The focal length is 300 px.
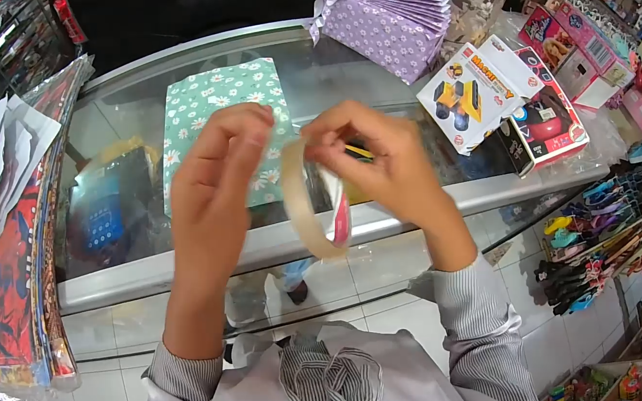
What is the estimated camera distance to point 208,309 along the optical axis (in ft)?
0.647

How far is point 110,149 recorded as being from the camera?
1.587ft

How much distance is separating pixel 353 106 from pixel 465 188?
183mm

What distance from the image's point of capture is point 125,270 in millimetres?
237

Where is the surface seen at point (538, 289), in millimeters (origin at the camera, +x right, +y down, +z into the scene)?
(1282, 458, 1344)

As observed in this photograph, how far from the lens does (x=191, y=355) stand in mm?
217

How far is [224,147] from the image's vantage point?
164 mm

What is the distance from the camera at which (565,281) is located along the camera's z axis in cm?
104.7

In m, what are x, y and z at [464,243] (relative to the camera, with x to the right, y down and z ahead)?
(0.129, 0.035, 0.244)

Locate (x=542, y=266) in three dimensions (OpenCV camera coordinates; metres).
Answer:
(1.107, 0.276, 1.153)

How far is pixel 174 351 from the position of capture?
8.32 inches

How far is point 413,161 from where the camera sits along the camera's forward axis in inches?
7.87

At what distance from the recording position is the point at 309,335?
477mm
